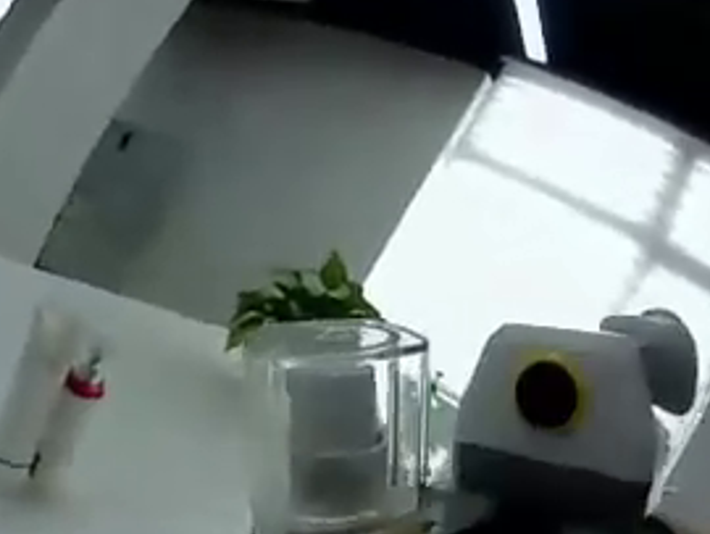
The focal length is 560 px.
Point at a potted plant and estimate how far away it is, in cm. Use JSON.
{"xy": [301, 301], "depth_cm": 123.9}
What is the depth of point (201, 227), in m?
3.176
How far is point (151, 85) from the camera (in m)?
3.552
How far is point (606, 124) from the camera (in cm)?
250.5
